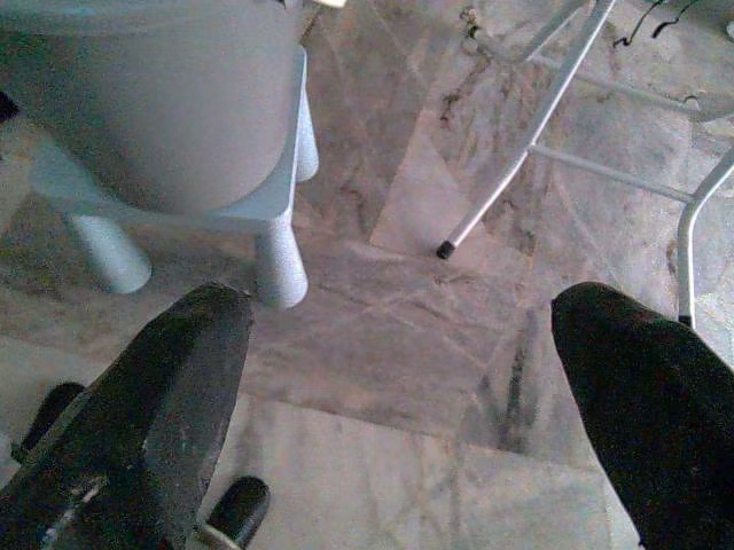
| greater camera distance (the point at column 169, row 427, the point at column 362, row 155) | The point at column 362, row 155. |
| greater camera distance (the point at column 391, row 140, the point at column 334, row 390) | The point at column 391, row 140. |
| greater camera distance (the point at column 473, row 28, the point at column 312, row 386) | The point at column 473, row 28. |
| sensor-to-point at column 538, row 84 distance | 110 cm. |
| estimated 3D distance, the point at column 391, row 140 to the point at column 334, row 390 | 53 cm. |
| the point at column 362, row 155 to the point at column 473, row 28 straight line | 48 cm. |
